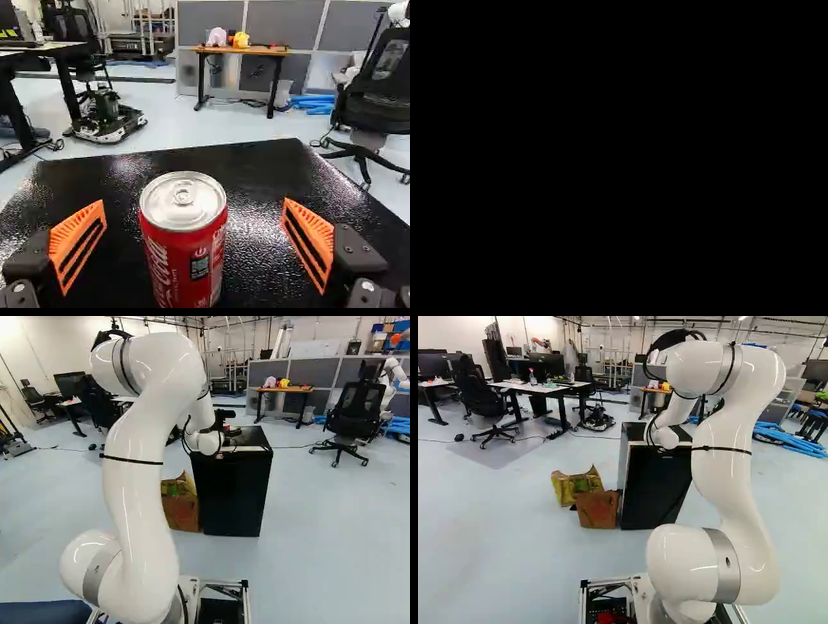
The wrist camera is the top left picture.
If you stretched a string from the office chair at [391, 75] straight to the red drink can at [185, 246], how long would it be?
[1] 1.75 metres [2] 0.48 metres [3] 0.92 metres

[1]

What is the depth value of the low wheeled machine at [104, 116]?
[1] 0.81 metres [2] 2.06 metres [3] 1.29 metres [4] 3.30 metres

[2]

Would you say the point at [281, 106] is behind the small wooden table at [244, 49], depth-wise, from the camera's view?
[1] No [2] Yes

[2]

